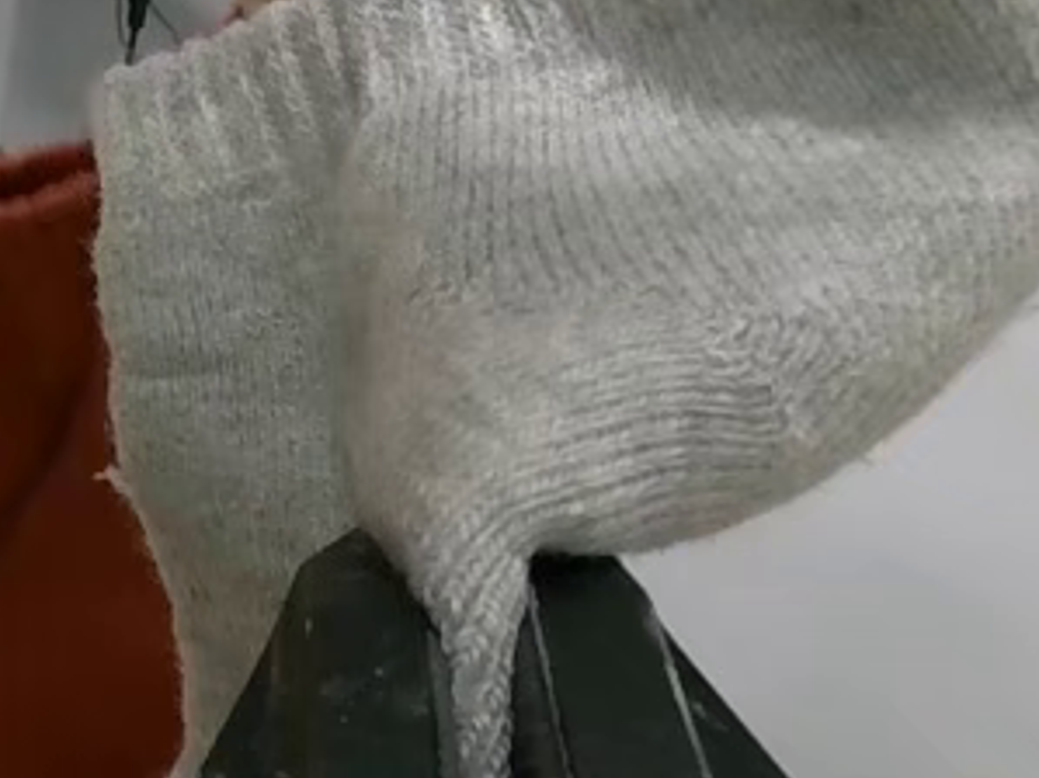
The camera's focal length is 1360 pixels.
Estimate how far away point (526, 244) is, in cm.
8.6
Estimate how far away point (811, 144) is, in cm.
8.5
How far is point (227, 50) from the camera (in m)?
0.103
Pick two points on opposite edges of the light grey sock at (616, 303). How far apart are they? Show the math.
Physical size ≈ 5.2 cm
Endpoints: (265, 10), (825, 477)
Size in the image = √((825 − 265)² + (477 − 10)²) = 729 px
